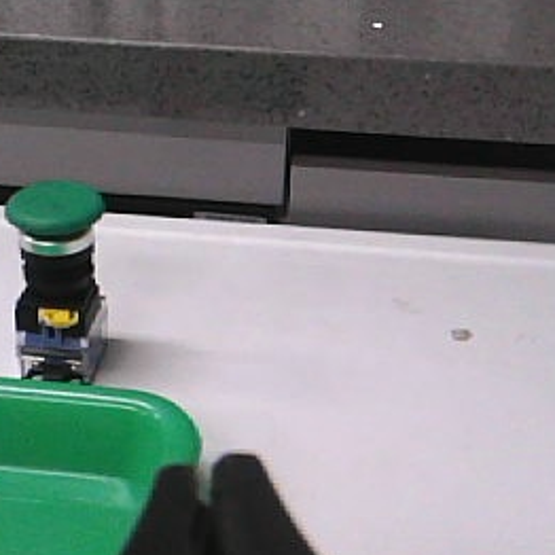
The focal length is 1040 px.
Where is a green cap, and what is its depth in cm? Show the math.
Location: (51, 206)
Endpoints: (7, 209), (102, 209)
Apparent size = 102 - 7 = 95 px
Actual size ≈ 3.6 cm
Depth = focal length × actual size / apparent size = 1040 × 3.6 / 95 = 39.4 cm
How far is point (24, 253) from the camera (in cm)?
40.4
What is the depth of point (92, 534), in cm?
35.3
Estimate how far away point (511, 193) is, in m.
0.532
